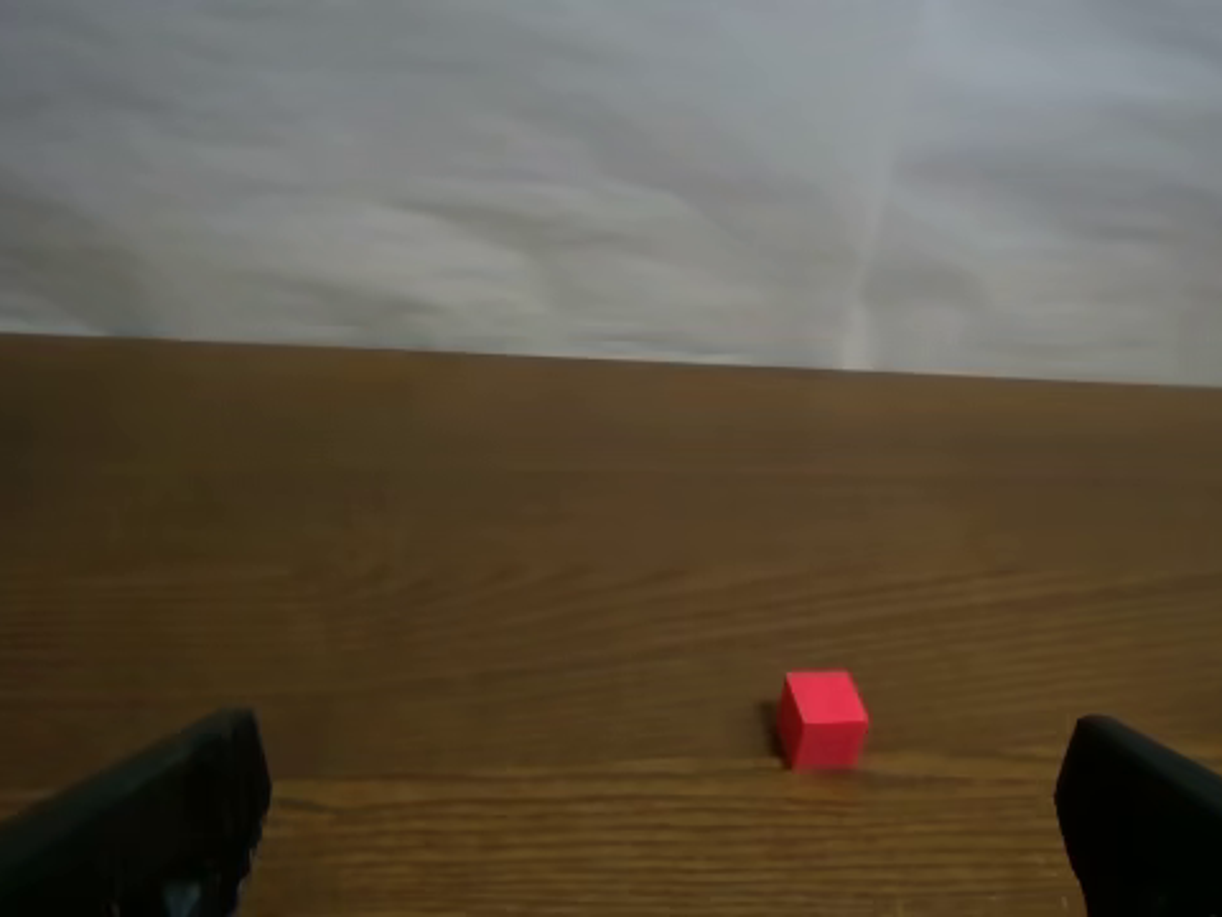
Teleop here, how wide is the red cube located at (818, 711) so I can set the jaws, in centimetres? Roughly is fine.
I'd put it at 3 cm.
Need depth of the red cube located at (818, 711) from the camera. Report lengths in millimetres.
I'd say 314 mm.
